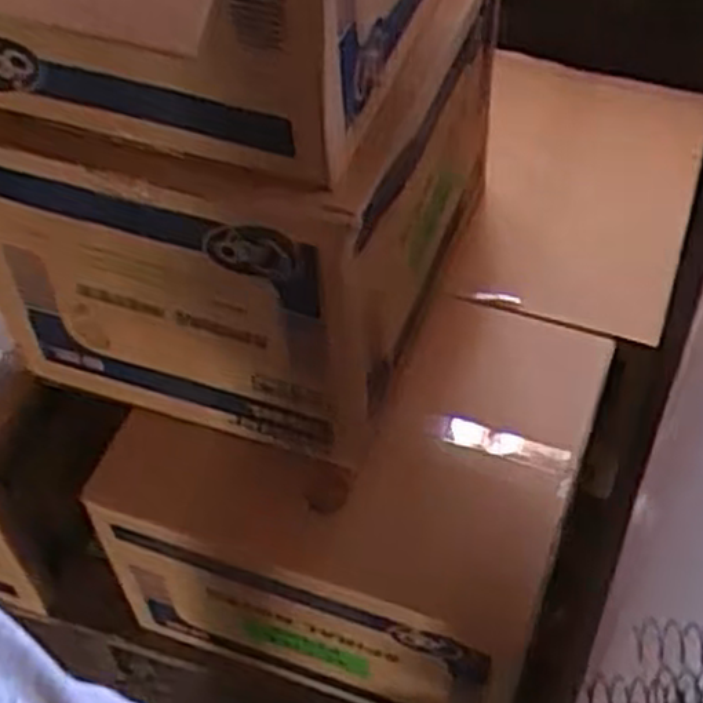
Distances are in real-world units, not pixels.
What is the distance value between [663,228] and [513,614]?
488mm

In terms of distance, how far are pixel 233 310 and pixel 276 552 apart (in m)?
0.216

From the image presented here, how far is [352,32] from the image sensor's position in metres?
0.704

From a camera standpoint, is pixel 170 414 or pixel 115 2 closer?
pixel 115 2

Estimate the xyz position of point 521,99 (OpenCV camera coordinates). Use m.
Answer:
(0.198, -0.292, 1.240)

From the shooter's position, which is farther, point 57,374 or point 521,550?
point 57,374

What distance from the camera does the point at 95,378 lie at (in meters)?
0.975

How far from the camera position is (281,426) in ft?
3.045

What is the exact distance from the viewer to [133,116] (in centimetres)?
76.1

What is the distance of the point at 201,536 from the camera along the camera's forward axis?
0.920m

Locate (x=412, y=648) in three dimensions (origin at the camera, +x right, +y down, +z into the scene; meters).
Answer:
(0.053, 0.257, 0.923)

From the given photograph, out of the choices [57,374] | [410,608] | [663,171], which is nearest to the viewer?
[410,608]

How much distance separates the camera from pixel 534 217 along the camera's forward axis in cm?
117.6

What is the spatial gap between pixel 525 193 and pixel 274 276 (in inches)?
18.87

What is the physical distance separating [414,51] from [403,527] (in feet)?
1.291

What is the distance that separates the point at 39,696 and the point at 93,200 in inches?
20.83

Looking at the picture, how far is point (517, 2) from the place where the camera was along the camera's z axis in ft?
5.598

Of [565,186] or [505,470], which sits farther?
[565,186]

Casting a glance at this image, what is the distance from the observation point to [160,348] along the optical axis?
0.905m

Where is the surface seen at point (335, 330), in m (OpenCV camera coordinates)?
(-0.012, -0.016, 0.810)

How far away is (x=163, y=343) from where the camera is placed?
89.7 cm

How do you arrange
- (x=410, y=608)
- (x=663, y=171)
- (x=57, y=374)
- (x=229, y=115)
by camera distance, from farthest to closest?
(x=663, y=171) > (x=57, y=374) > (x=410, y=608) > (x=229, y=115)

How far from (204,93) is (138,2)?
7.53 inches
